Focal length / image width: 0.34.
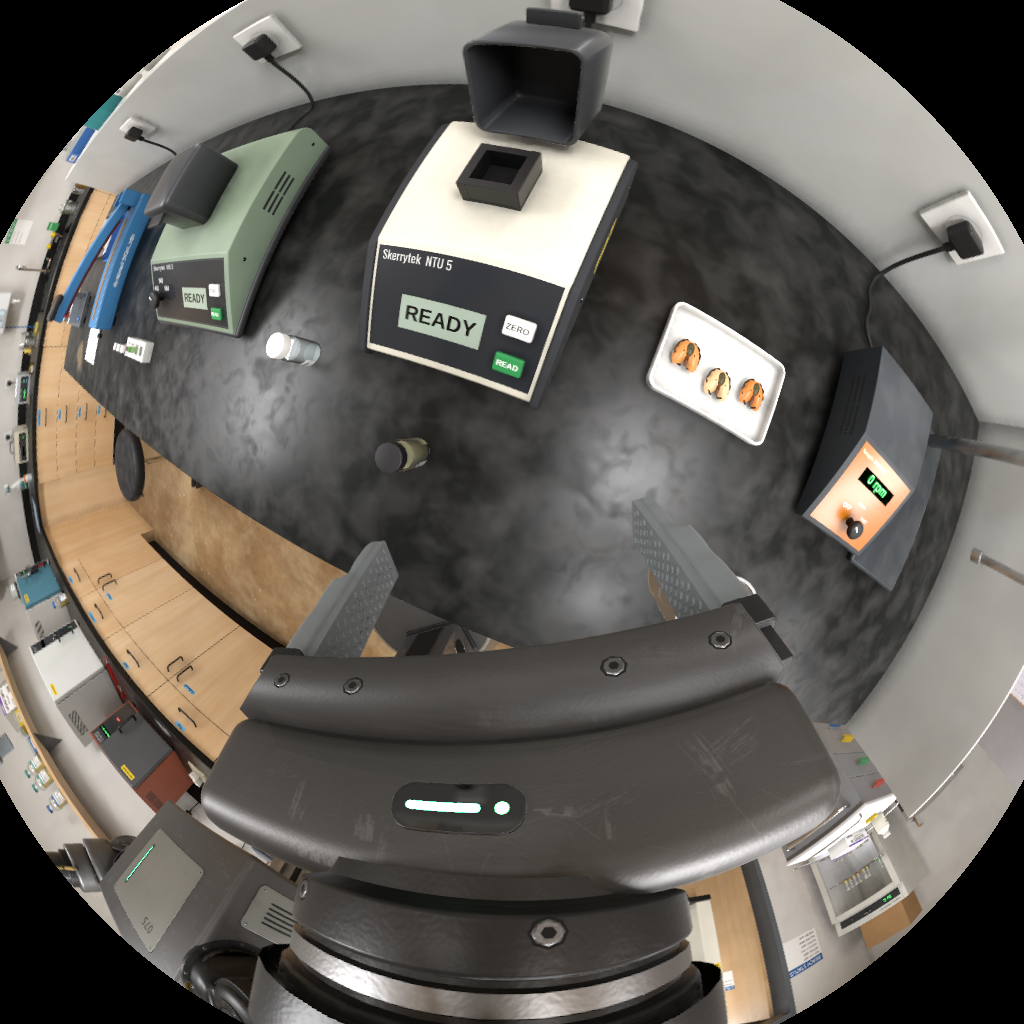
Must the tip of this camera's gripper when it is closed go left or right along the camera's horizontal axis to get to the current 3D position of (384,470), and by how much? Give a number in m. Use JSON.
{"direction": "left", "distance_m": 0.098}

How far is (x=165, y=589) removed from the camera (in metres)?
1.274

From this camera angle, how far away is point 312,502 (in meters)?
0.344

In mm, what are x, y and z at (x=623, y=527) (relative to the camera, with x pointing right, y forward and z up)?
(104, 314, -14)

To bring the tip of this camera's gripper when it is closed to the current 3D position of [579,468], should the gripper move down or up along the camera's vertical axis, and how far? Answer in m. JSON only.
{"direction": "up", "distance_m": 0.052}

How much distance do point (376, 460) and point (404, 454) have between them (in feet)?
0.077

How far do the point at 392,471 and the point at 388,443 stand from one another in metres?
0.022

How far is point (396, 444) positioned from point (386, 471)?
2.3 cm

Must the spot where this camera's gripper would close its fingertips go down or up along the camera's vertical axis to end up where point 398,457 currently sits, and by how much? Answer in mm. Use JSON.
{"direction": "up", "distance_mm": 55}

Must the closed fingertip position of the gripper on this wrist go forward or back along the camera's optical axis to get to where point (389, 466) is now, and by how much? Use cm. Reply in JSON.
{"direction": "forward", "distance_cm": 10.7}

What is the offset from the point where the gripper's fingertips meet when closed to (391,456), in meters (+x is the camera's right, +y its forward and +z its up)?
(-0.092, 0.105, 0.056)

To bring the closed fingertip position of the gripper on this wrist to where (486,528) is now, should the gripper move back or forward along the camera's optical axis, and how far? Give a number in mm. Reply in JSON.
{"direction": "forward", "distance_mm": 177}

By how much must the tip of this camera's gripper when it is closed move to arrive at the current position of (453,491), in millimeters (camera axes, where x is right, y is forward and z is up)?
(-53, 172, 32)

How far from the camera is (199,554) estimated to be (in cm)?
154.8

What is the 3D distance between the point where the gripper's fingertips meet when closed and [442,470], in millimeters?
187

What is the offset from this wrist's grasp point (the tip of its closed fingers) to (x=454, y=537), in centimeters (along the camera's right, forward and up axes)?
(-5.4, 18.3, -1.2)

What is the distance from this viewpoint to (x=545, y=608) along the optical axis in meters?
0.343

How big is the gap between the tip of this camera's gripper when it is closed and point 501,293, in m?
0.184

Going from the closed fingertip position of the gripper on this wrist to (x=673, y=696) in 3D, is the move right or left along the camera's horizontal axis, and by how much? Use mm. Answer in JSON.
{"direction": "right", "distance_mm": 27}

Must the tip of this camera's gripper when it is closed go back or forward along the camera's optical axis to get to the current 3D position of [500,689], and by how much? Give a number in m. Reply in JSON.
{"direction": "back", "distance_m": 0.097}
